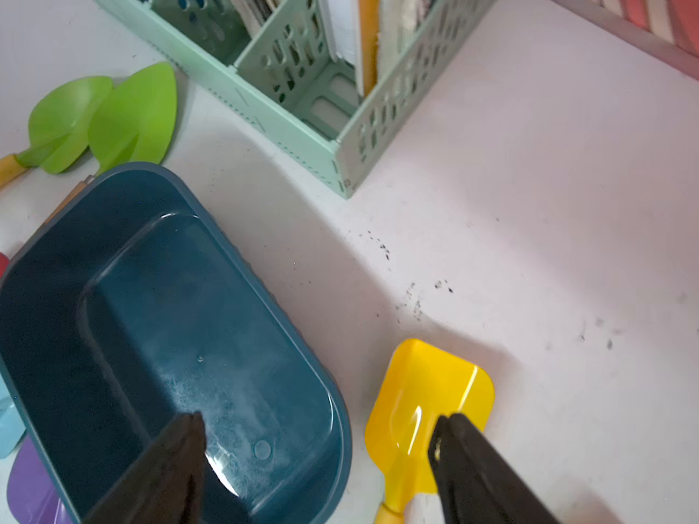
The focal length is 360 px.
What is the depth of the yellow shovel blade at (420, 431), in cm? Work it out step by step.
Physical span ≈ 10.1 cm
Edge pixels: (387, 507), (454, 356)
Span in the image = √((454 − 387)² + (507 − 356)²) = 165 px
Distance = focal length × physical span / span in the image = 360 × 10.1 / 165 = 22.0 cm
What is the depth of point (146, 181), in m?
0.260
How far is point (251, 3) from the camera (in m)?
0.253
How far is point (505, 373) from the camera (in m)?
0.247
